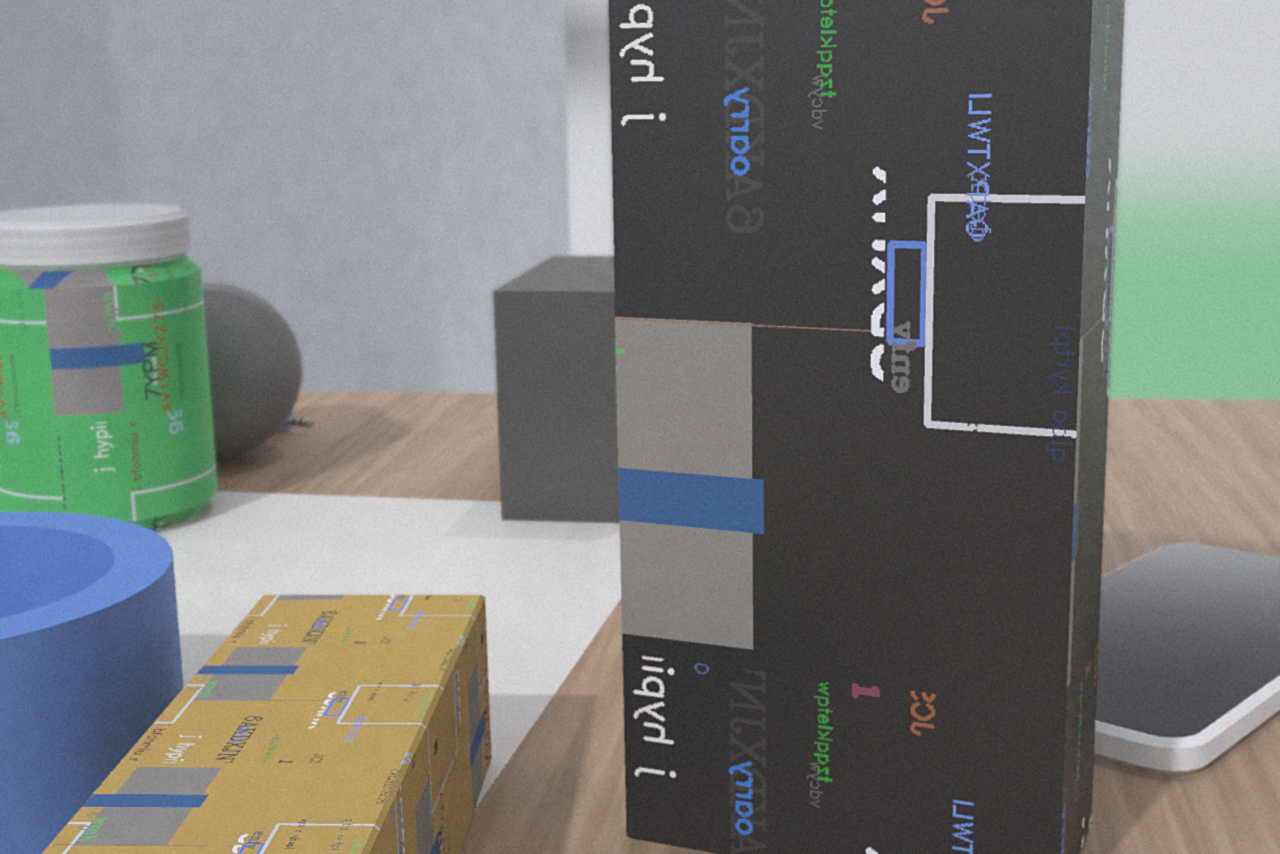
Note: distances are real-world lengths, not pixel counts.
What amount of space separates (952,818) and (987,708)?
0.073 ft

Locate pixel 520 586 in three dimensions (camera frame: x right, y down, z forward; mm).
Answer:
(-34, 46, 491)

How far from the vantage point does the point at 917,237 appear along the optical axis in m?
0.287

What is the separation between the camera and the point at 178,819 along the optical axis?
258 millimetres

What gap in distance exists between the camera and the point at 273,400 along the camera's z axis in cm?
63.5

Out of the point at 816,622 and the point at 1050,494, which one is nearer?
the point at 1050,494

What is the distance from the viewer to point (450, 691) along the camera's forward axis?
0.318m

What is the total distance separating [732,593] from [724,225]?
6.7 cm

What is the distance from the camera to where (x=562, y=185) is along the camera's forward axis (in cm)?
572.5

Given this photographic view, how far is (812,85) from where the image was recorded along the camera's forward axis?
0.288 meters

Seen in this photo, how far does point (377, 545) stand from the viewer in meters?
0.535

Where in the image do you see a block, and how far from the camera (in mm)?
(558, 392), 548 mm

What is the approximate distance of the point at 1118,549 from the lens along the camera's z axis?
1.696 ft

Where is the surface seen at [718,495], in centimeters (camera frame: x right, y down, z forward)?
(1.4, 1.2, 31.1)

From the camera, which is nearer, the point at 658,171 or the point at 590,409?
the point at 658,171

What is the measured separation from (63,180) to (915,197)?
3914mm

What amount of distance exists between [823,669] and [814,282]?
7.0cm

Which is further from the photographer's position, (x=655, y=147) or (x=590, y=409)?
(x=590, y=409)
